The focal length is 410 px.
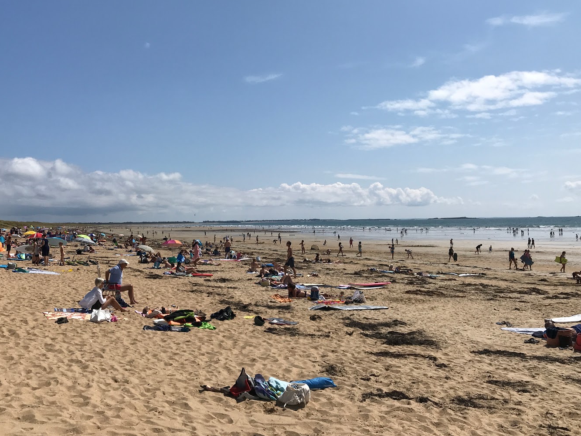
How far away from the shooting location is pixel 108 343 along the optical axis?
8468mm

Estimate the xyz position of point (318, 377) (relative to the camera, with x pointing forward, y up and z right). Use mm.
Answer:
(7088, -2704, 464)

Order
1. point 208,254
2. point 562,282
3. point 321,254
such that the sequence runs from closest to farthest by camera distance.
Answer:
point 562,282, point 208,254, point 321,254

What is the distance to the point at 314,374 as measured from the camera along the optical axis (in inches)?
292

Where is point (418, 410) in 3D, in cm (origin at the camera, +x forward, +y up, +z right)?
(610, -278, 183)

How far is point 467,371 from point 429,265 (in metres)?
22.9

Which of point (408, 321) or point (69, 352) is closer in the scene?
point (69, 352)

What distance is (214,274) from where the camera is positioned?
2137 cm

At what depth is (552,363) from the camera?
8636mm

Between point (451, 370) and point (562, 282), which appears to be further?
point (562, 282)

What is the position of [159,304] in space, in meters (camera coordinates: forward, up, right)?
(12.92, -2.75, -4.13)

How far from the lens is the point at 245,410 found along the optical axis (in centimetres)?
583

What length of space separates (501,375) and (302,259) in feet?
77.9

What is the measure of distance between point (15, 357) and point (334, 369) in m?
5.64

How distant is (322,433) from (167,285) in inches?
507

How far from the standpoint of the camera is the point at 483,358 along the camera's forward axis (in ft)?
29.1

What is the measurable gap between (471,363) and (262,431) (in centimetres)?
509

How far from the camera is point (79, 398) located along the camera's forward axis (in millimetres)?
5731

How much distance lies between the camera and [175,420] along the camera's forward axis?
5356mm

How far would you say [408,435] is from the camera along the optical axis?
538cm

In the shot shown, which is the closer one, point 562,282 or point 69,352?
point 69,352

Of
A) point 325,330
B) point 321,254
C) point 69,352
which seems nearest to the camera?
point 69,352

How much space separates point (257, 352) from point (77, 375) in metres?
3.36
